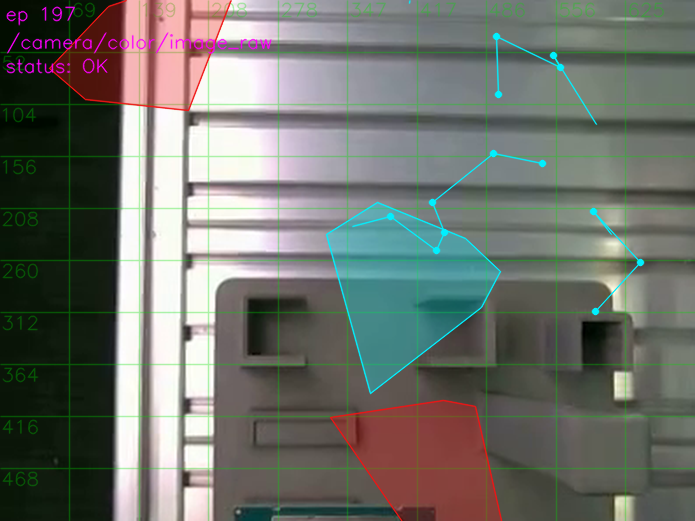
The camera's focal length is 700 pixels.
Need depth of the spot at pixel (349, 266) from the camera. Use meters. 0.389
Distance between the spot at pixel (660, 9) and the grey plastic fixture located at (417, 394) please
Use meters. 0.262
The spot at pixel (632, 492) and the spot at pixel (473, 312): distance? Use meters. 0.137
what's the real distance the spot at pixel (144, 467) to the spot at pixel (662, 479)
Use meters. 0.287
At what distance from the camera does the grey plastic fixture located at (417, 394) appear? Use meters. 0.374
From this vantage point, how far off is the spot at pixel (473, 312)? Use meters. 0.360
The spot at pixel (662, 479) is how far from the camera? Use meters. 0.389
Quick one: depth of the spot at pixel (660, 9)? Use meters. 0.425
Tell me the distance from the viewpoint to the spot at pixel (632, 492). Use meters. 0.238
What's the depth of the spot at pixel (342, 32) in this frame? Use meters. 0.406
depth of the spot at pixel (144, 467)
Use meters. 0.361
